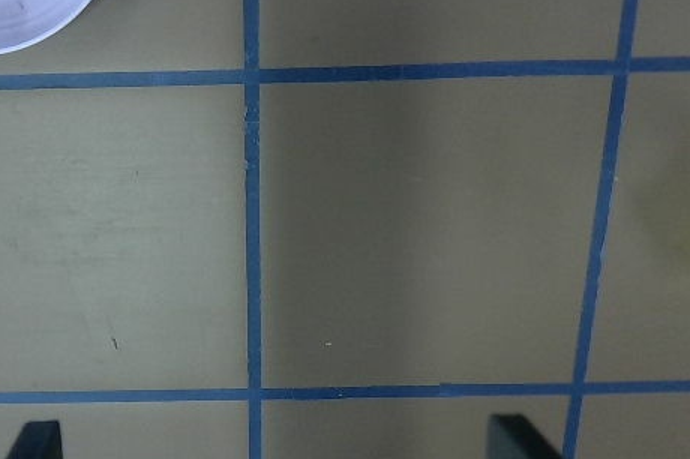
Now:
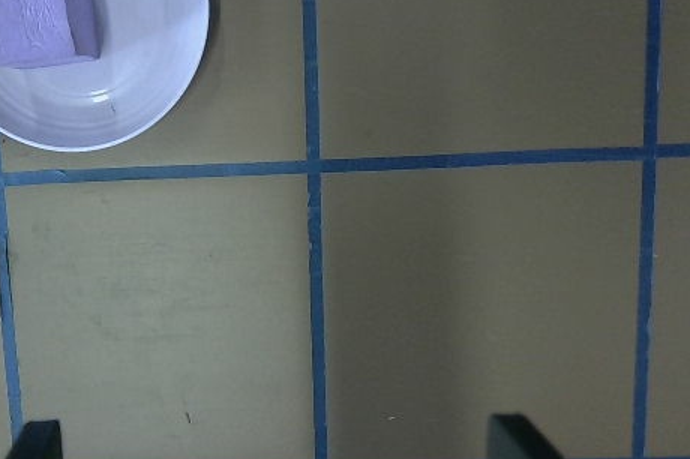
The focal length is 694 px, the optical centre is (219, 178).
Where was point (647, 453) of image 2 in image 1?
[588, 378]
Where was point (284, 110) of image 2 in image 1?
[219, 10]
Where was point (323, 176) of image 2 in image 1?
[262, 87]
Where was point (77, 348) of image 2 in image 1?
out of view
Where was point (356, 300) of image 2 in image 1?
[295, 223]
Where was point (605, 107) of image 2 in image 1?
[578, 14]
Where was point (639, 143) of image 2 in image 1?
[612, 56]
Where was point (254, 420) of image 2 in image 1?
[185, 346]
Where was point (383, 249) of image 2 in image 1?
[326, 169]
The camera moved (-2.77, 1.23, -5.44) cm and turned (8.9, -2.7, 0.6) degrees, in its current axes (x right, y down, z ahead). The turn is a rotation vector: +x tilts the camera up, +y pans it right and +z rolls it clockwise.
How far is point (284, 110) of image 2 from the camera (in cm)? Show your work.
Same point in image 1: (219, 10)
Lens distortion: small
Without the rotation = (219, 10) rotated by (-8.9, 2.7, -0.6) degrees = (250, 121)
Parallax in x = 250 - 284 = -34 px
Pixels from centre = 250 - 219 = 31 px
Depth = (focal length · move right - pixels from centre · move ahead) / parallax = (694 · (-2.77) - 31 · (-5.44)) / (-34) = (-1922.38 - (-168.64)) / (-34) = -1753.74 / (-34) = 51.6 cm
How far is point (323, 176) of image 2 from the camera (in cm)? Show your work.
Same point in image 1: (262, 87)
Lens distortion: small
Without the rotation = (262, 87) rotated by (-8.9, 2.7, -0.6) degrees = (294, 195)
Parallax in x = 294 - 323 = -29 px
Pixels from centre = 294 - 219 = 75 px
Depth = (focal length · move right - pixels from centre · move ahead) / parallax = (694 · (-2.77) - 75 · (-5.44)) / (-29) = (-1922.38 - (-408)) / (-29) = -1514.38 / (-29) = 52.2 cm
